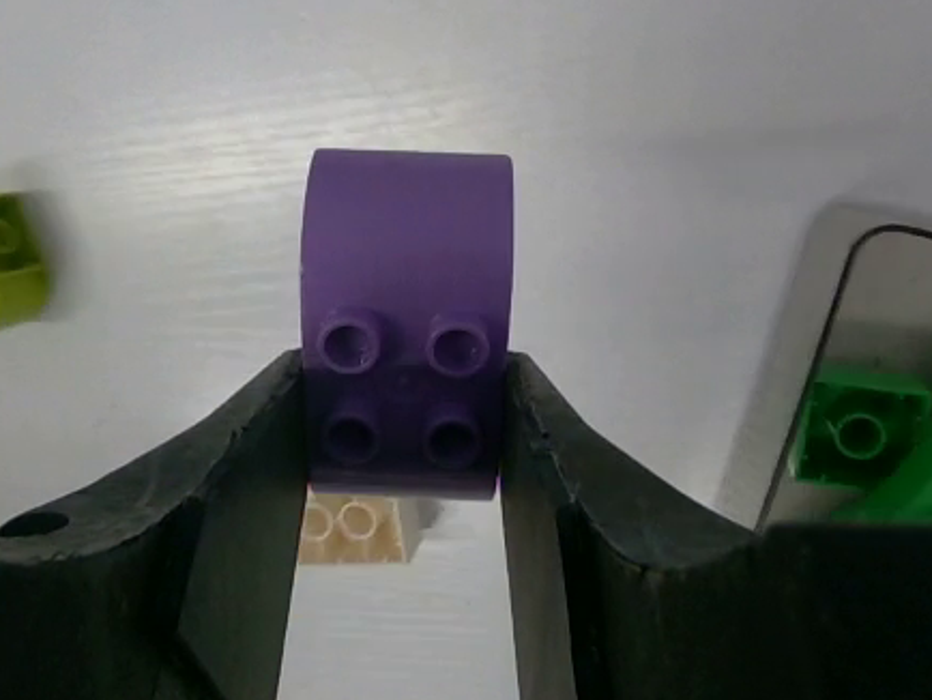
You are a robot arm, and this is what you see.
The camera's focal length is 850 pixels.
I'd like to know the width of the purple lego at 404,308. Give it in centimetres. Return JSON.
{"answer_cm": 3.2}
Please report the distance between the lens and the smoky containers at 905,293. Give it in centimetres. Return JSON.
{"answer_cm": 24.5}
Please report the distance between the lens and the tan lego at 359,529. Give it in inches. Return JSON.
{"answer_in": 11.0}
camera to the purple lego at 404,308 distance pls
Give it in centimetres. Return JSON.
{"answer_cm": 13.0}
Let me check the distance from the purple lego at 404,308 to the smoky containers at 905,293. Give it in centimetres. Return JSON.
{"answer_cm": 18.3}
